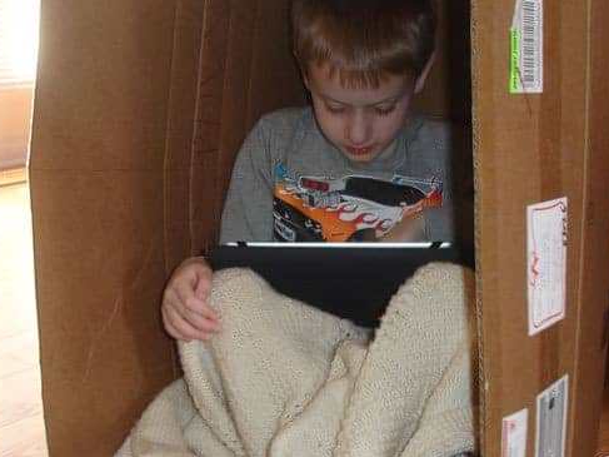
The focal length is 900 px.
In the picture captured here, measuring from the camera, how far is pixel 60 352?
88 cm

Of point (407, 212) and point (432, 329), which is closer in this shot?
point (432, 329)

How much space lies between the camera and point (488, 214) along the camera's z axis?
59 cm

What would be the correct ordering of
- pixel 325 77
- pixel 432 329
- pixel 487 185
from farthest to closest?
pixel 325 77 > pixel 432 329 > pixel 487 185

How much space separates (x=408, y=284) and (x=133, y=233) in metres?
0.29

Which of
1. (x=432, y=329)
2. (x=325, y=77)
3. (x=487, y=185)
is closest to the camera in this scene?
(x=487, y=185)

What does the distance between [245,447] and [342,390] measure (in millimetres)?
115

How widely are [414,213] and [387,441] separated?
361 mm

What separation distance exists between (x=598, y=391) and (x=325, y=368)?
0.97ft

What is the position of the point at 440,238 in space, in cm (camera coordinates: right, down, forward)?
(16, 1, 106)

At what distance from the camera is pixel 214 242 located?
1067 millimetres

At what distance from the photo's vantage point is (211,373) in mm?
900

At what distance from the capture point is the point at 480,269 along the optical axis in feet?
1.92

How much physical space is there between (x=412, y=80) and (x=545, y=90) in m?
0.40

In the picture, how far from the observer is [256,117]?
112 cm

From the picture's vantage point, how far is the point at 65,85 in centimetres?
80

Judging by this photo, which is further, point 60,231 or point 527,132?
point 60,231

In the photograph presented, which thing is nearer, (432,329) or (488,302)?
(488,302)

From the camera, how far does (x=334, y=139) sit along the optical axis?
41.3 inches

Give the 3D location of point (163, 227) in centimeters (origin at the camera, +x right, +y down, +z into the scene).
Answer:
(-15, 0, 97)

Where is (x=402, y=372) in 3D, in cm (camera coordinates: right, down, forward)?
(9, 13, 79)

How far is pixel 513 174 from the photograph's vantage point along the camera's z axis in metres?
0.60

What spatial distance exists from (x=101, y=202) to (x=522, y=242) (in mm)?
430
